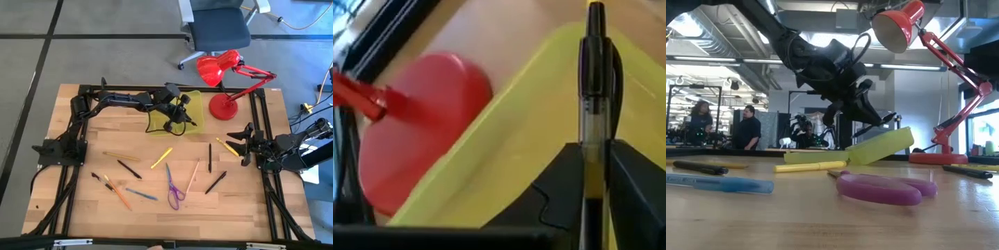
**Which of the two, pixel 334,78 or the pen near 593,65, is further from the camera? Tell me briefly.**
Comparing pixel 334,78 with the pen near 593,65, the object at greater depth is pixel 334,78.

**camera to pixel 624,244 distance pls
Roughly is fine. Tell me briefly.**
The distance from the camera to pixel 624,244 is 9 cm.

**Give me the depth of pixel 601,162. Roughly is fine. Tell me briefly.**
The depth of pixel 601,162 is 10 cm.

**Tell which is farther away: pixel 608,72 or pixel 540,139. Tell me briefly.**
Out of pixel 608,72 and pixel 540,139, the one further from the camera is pixel 540,139.

**What's the length of the vector from the pen near 593,65 to pixel 540,139? Roughly is fine. Tell me briefly.**
Taking depth into account, the pen near 593,65 and pixel 540,139 are 14 cm apart.

**From the camera's point of view, which is nearer: pixel 564,221 or pixel 586,54? Tell me briefly.**
Between pixel 586,54 and pixel 564,221, the nearer to the camera turns out to be pixel 564,221.

